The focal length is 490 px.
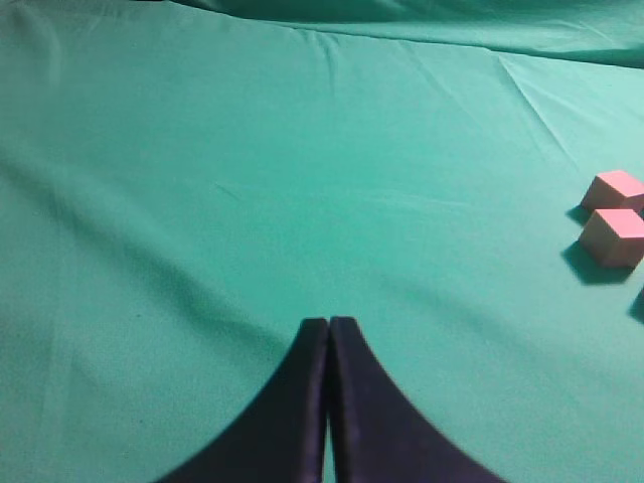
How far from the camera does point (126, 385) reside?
0.25 metres

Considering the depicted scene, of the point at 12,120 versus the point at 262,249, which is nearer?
the point at 262,249

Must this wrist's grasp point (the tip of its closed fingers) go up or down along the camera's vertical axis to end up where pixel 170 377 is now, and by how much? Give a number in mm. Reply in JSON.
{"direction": "down", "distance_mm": 45}

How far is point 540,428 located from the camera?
0.25 metres

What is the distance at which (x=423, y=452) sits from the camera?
0.220 ft

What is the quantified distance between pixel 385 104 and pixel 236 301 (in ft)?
0.98

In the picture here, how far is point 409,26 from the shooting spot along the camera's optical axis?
66.7cm

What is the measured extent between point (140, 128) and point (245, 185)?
0.12m

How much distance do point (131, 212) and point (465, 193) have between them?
0.836ft

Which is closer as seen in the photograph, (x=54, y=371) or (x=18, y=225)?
(x=54, y=371)

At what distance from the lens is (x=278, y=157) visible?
16.63 inches

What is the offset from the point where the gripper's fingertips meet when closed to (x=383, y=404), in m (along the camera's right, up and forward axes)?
(0.008, 0.003, -0.040)

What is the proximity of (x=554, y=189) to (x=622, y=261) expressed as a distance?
9.4cm

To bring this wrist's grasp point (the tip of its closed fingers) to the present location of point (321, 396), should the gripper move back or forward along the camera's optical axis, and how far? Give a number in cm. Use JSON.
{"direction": "back", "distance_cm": 3.3}

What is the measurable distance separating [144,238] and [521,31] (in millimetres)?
574

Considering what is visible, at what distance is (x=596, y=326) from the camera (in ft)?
0.98

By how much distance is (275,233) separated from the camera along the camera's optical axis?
34.5 cm

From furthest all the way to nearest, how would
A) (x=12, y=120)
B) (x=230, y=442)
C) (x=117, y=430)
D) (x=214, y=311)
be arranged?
(x=12, y=120)
(x=214, y=311)
(x=117, y=430)
(x=230, y=442)

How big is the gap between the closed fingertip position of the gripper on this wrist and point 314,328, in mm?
15

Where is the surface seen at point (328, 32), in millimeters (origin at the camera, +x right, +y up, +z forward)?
(8, 251, 649)

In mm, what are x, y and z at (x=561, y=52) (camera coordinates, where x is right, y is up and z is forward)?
(306, 220, 637)

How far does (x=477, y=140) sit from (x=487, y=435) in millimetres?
298

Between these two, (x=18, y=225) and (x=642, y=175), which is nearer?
(x=18, y=225)

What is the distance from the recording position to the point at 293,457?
0.07 metres

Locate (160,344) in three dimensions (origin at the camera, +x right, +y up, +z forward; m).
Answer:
(-0.086, -0.064, 0.266)

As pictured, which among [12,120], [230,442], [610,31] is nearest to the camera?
[230,442]

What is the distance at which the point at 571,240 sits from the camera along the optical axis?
1.190 feet
